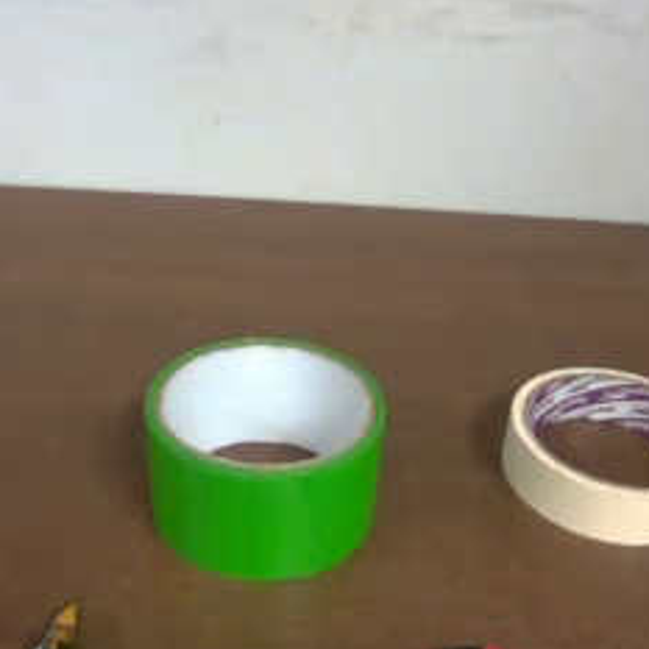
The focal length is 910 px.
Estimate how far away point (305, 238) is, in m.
0.571
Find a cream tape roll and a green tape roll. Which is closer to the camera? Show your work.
Cream tape roll: pixel (622, 513), depth ≈ 34.8 cm
Green tape roll: pixel (263, 519), depth ≈ 31.4 cm
Compare the depths: 31.4 < 34.8
Answer: green tape roll
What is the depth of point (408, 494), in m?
0.376
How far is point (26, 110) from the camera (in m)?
0.589
